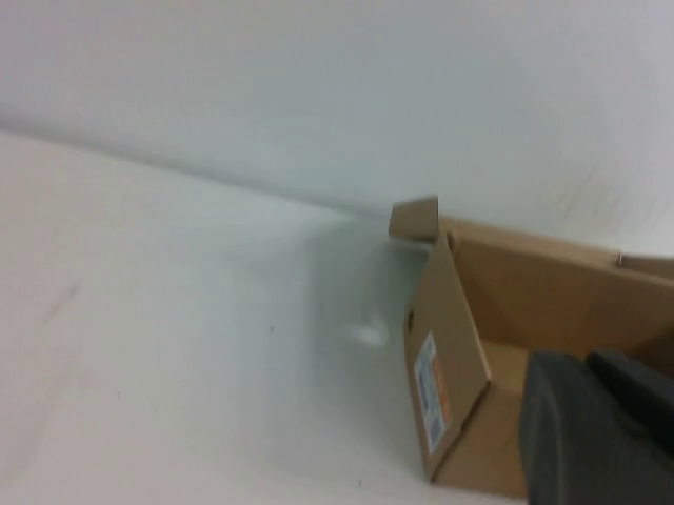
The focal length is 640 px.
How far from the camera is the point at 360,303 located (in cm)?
69.5

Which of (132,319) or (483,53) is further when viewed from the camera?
(483,53)

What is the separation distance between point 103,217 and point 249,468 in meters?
0.351

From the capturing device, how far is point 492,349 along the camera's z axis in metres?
0.679

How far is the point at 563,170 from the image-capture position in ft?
2.696

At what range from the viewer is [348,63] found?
2.426ft

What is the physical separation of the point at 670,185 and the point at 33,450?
30.89 inches

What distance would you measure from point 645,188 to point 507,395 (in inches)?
20.42

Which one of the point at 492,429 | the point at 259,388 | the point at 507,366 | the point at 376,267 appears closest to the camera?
the point at 492,429

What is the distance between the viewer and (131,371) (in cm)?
53.4

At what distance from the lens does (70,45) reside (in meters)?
0.734

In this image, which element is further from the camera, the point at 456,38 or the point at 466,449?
the point at 456,38

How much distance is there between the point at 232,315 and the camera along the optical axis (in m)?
0.624

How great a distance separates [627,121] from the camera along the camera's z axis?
2.554 feet

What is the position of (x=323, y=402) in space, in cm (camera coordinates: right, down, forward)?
(-0.8, 11.9, 56.1)

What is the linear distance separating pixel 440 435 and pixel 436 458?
1.8 cm

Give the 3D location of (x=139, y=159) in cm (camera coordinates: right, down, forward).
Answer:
(-24.8, -13.8, 82.1)
